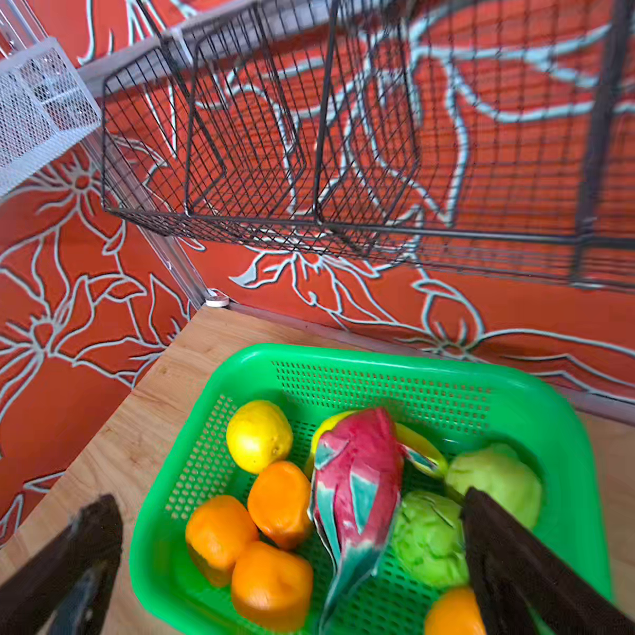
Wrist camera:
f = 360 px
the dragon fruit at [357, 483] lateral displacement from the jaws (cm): right: 6.1
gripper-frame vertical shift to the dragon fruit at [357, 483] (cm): down: 18.8
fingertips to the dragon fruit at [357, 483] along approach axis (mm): 156
